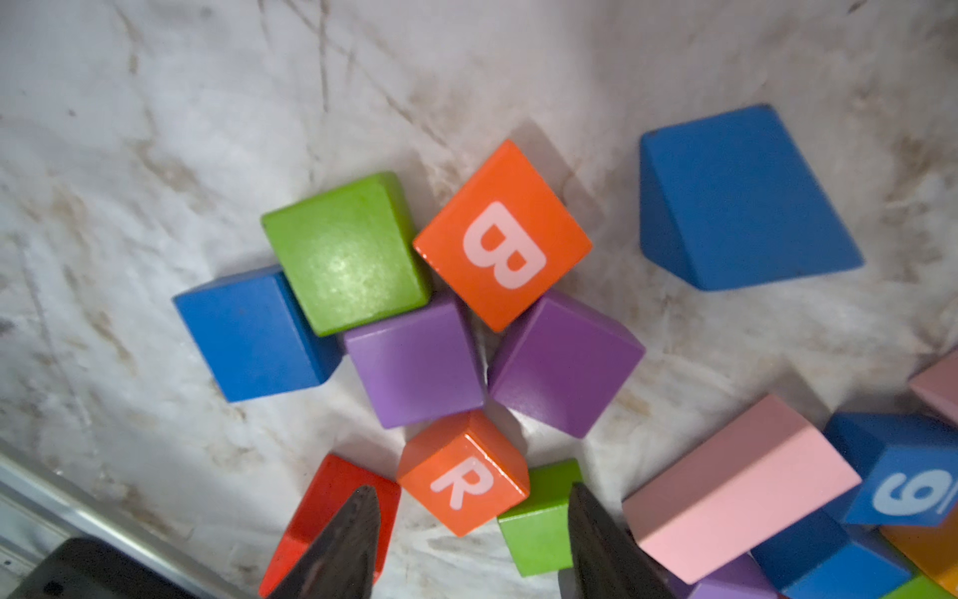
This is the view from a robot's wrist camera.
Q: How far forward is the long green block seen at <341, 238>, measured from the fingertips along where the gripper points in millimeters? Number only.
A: 11
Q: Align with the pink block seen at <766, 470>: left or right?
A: right
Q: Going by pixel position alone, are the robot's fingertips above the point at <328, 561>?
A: yes
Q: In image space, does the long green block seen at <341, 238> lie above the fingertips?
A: yes
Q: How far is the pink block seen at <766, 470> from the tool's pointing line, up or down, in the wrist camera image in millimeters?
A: up: 8
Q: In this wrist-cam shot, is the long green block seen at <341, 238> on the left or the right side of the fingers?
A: left
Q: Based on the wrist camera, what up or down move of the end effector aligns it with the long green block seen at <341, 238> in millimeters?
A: up: 68
